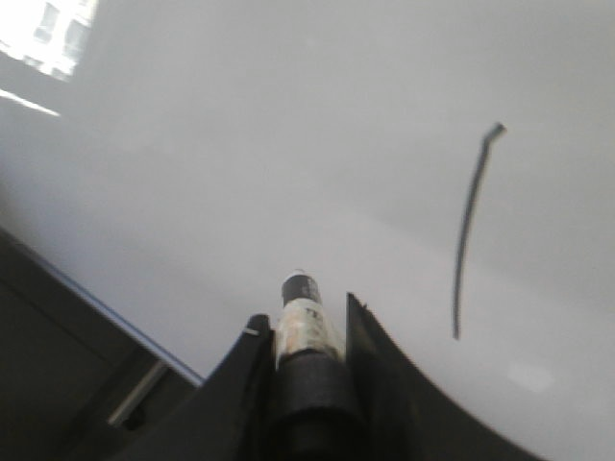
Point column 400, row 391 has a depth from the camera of 7.7 cm.
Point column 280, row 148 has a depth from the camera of 33.0 cm.
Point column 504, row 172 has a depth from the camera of 24.3 cm.
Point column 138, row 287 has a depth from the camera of 50.2 cm.
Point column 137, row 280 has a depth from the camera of 49.9 cm.
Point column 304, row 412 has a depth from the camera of 7.3 cm.
